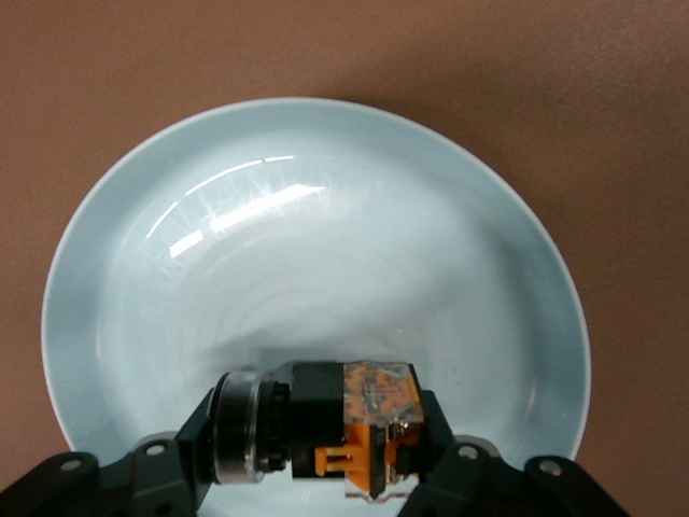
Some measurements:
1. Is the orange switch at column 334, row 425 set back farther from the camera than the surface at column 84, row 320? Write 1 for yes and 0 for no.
0
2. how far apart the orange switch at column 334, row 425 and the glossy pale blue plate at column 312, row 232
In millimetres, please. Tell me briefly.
61 millimeters or so.
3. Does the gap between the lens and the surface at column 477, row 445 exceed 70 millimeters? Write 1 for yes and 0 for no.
1
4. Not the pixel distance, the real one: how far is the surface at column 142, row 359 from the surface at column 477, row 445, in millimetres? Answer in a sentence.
It's about 123 millimeters.
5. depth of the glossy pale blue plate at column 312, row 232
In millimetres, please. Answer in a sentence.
Its depth is about 140 millimeters.
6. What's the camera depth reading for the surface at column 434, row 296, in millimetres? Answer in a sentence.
That's 140 millimeters.
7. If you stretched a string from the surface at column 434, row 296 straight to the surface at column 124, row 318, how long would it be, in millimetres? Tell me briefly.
Roughly 114 millimeters in a straight line.
